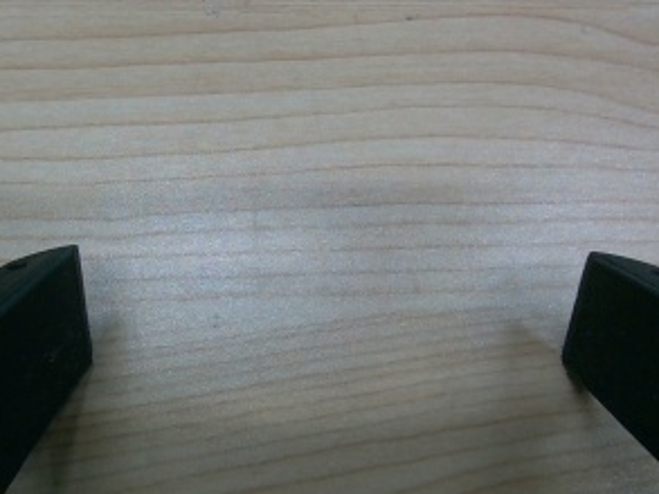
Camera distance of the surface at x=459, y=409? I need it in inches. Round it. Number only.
4
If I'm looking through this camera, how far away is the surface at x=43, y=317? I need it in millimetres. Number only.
70
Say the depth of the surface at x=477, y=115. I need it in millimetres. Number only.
132
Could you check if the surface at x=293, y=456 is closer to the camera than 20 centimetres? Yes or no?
yes
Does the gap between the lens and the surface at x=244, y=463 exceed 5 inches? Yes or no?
no
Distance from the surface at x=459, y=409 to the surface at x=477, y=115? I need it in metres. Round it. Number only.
0.08
